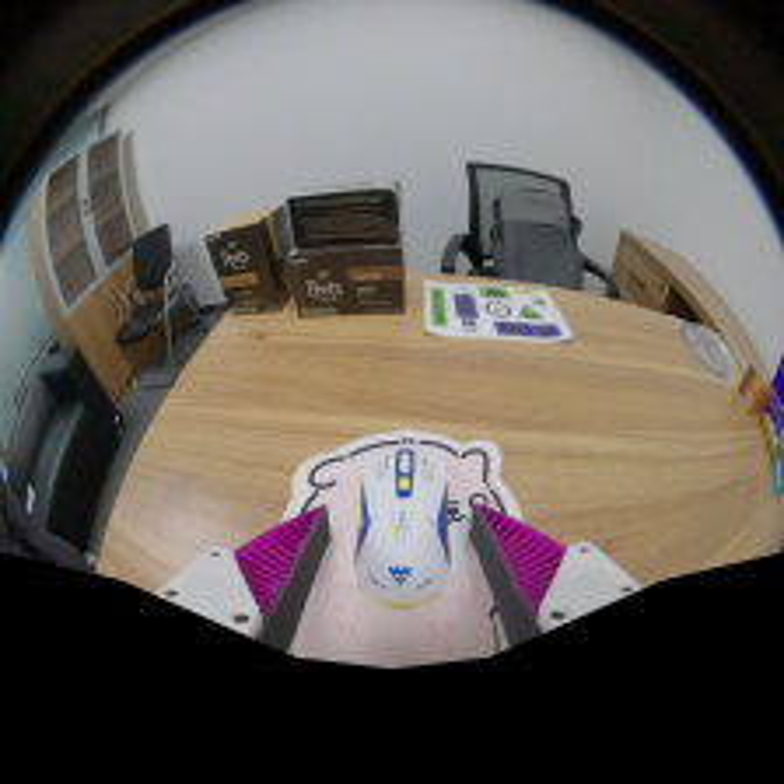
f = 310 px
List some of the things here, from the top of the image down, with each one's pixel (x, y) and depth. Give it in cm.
1. black chair: [523, 225]; 84.0 cm
2. brown coffee box: [246, 250]; 35.7 cm
3. black chair: [152, 253]; 122.5 cm
4. brown coffee box: [351, 278]; 36.9 cm
5. sticker sheet: [526, 313]; 39.7 cm
6. white computer mouse: [404, 547]; 17.1 cm
7. sticker sheet: [337, 621]; 15.9 cm

